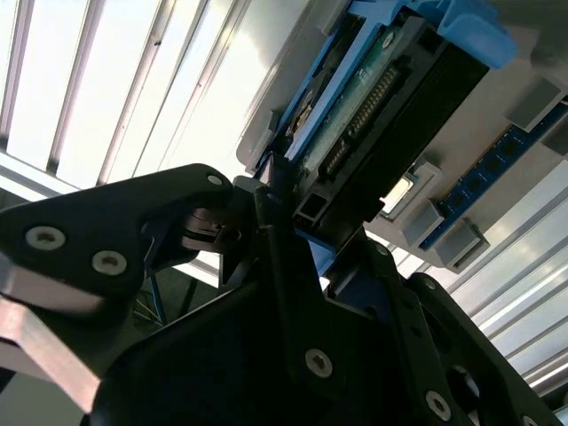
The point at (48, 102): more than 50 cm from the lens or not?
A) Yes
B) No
B
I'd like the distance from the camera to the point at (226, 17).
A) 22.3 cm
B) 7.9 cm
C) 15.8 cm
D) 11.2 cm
A
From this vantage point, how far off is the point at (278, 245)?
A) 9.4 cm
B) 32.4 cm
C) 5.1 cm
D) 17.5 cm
A
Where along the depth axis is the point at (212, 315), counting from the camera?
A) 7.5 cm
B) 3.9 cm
A
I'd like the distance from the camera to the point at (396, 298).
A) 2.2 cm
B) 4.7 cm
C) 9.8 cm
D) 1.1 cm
C
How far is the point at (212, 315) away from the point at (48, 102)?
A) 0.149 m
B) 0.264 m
B
